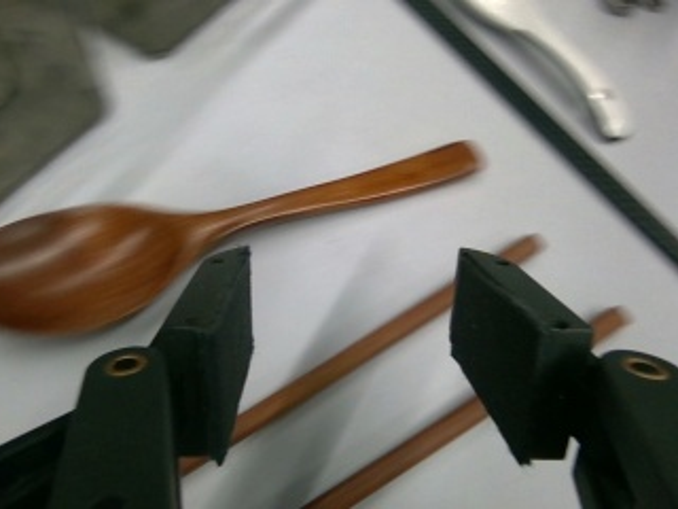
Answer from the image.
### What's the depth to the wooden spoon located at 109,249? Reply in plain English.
Approximately 13.4 centimetres.

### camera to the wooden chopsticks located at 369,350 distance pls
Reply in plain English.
Depth: 14.7 centimetres.

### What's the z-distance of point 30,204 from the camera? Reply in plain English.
15.2 centimetres or so.

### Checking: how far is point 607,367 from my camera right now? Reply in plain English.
6.8 centimetres, roughly.

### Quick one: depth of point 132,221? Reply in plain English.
Around 14.1 centimetres.

